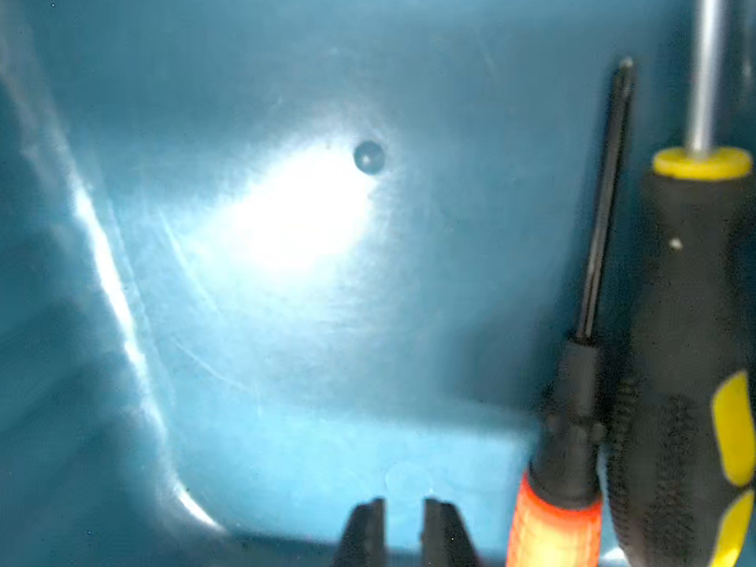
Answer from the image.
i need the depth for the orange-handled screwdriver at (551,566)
119 millimetres
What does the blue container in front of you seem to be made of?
It seems to be made of smooth plastic.
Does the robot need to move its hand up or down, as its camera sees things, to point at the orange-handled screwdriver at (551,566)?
down
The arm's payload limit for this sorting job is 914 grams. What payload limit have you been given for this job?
My payload limit for this job is 914 grams.
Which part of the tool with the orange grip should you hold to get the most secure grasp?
Handle
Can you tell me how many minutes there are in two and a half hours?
150 minutes
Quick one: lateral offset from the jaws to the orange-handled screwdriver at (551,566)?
right 31 millimetres
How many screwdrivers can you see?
Two
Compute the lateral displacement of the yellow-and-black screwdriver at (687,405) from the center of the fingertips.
right 51 millimetres
